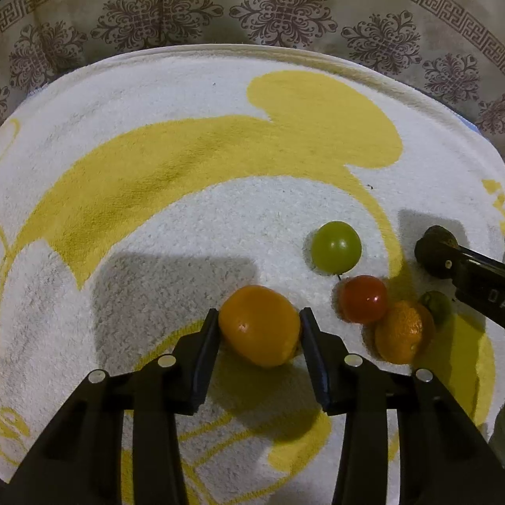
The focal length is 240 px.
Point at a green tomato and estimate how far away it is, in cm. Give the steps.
Location: (335, 249)
Edge pixels: (324, 272), (348, 224)
Span in the image = sqrt((348 - 324)^2 + (272 - 224)^2) = 54 px
Actual span: about 2.9 cm
Distance from the camera = focal length * actual span / span in the image = 240 * 2.9 / 54 = 12.9 cm
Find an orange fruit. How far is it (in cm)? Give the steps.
Location: (258, 322)
Edge pixels: (226, 301), (295, 349)
Span in the image = sqrt((295 - 226)^2 + (349 - 301)^2) = 84 px
Actual span: about 3.8 cm
Distance from the camera = focal length * actual span / span in the image = 240 * 3.8 / 84 = 10.9 cm
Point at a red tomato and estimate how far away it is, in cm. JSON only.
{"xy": [361, 294], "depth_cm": 12.0}
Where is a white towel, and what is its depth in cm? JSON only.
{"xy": [164, 180], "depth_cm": 13.9}
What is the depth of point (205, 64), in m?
0.188
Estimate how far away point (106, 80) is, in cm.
16.4
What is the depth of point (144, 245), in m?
0.127
